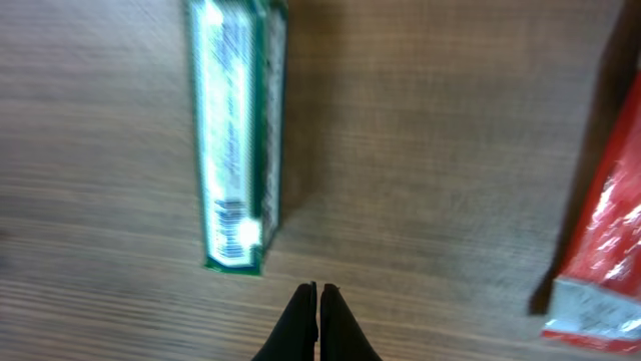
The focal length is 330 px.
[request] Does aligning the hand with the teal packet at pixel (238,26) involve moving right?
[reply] no
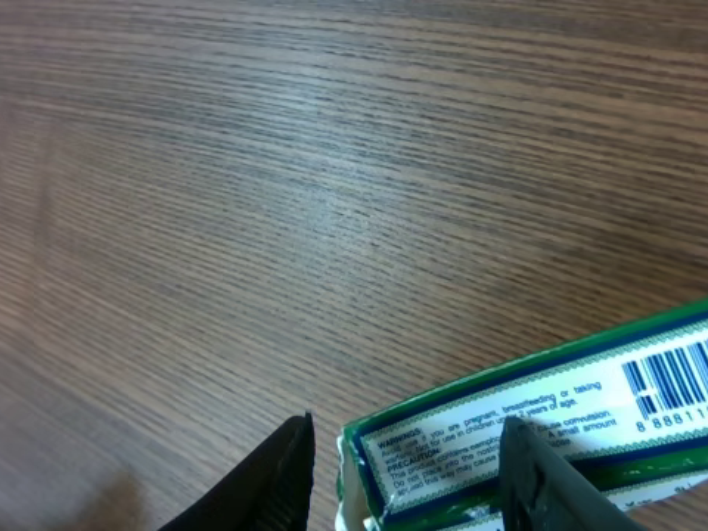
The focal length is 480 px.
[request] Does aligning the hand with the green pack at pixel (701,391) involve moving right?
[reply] yes
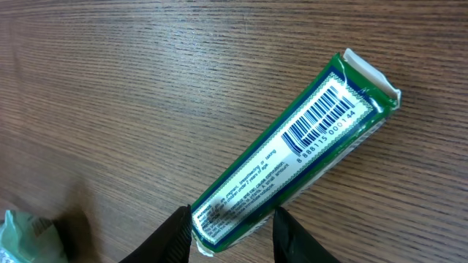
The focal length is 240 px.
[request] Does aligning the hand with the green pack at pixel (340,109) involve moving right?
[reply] yes
